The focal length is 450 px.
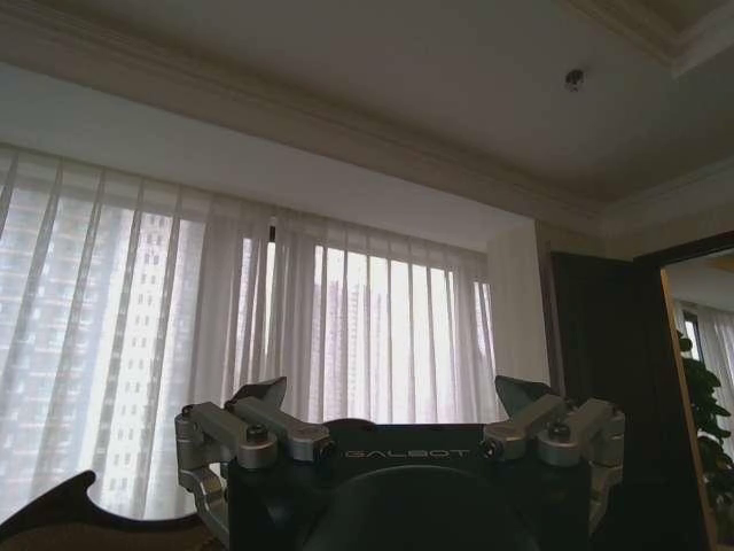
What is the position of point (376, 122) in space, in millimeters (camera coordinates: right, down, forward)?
(23, -768, 2183)

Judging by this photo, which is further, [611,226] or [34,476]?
[611,226]

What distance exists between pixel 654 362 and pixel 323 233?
6.995 feet

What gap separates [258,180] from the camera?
235.7 cm

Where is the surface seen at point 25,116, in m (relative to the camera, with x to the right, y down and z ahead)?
(-1.419, -0.675, 1.832)

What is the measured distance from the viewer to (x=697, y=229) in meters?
2.554

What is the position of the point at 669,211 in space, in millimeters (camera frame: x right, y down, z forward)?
(1776, -416, 2694)

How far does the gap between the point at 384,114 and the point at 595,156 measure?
1.202 metres

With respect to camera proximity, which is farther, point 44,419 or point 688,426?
point 688,426

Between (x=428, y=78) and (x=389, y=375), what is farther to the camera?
(x=389, y=375)

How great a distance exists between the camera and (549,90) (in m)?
1.941

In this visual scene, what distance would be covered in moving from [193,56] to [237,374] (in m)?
1.584

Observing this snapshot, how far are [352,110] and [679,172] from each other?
6.299 ft

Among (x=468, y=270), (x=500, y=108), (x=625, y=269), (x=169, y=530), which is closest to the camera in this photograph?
(x=169, y=530)

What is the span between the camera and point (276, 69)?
1.859 meters

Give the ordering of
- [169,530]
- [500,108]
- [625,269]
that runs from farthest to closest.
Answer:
[625,269] → [500,108] → [169,530]

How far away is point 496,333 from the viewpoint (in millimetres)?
2850

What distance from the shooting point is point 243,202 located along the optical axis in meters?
2.730

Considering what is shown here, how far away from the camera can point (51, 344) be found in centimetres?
208.9

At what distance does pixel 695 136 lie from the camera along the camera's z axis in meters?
2.242

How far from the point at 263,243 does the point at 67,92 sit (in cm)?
129.4

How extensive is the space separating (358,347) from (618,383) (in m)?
1.518

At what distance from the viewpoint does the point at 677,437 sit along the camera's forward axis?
2.505m
